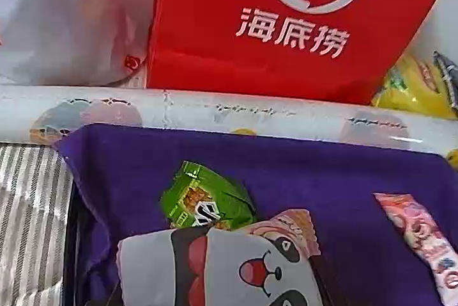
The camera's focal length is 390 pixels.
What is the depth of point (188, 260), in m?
0.09
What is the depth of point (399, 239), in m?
0.30
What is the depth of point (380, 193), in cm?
32.7
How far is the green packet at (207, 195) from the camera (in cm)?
23.6
